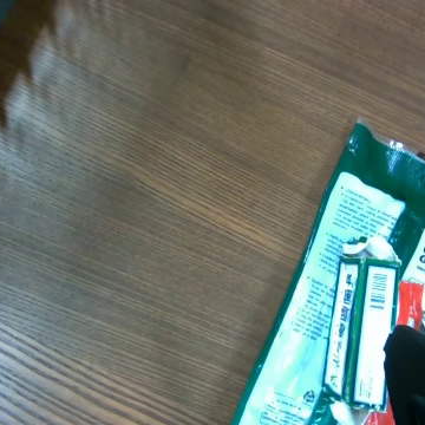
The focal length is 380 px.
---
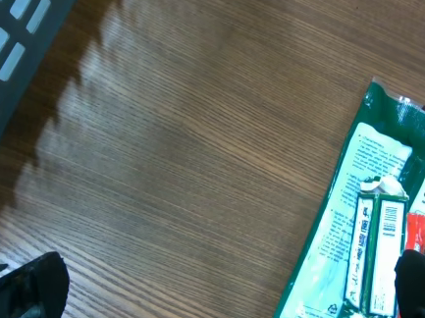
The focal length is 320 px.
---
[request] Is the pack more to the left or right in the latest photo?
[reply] right
